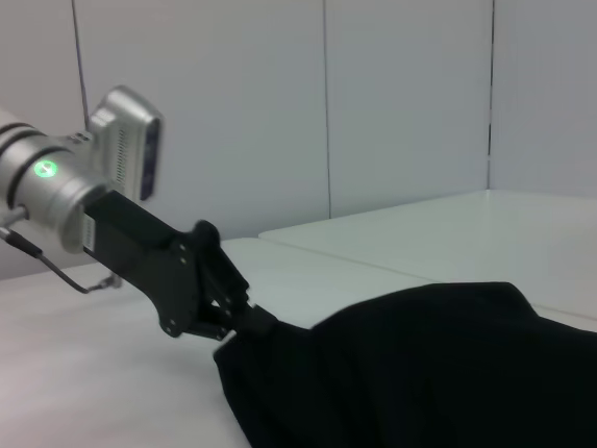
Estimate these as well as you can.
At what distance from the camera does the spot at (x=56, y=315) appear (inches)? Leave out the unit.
24.1

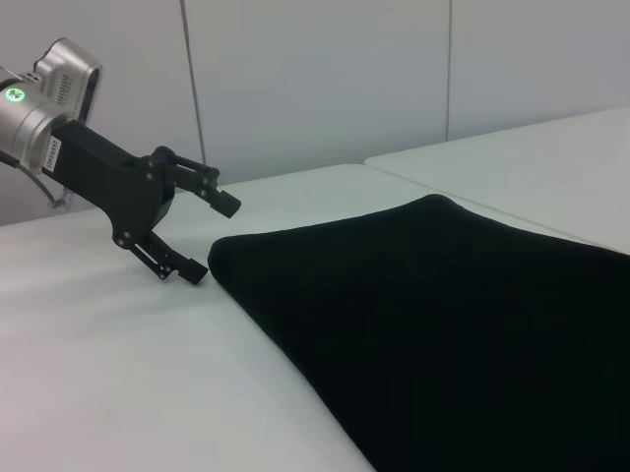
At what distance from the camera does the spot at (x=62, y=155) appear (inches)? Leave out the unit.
17.1

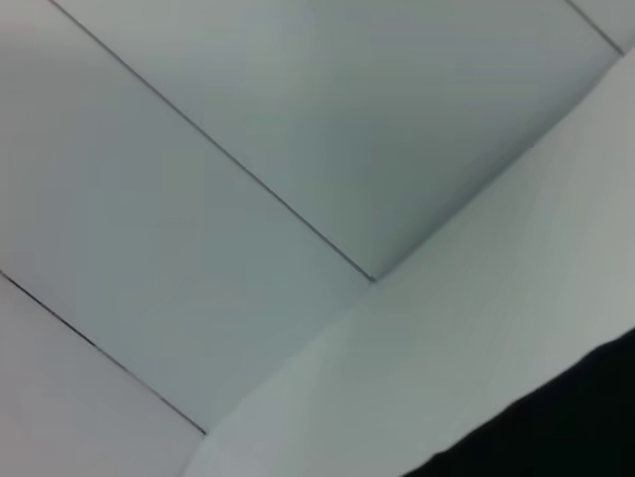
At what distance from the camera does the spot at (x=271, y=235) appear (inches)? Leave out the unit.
40.2

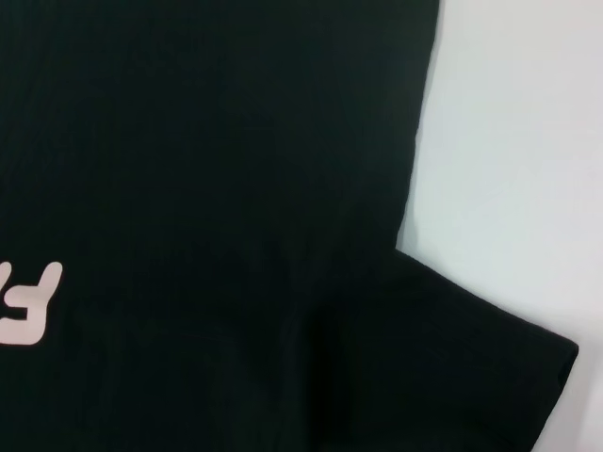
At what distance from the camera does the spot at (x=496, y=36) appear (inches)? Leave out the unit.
11.2

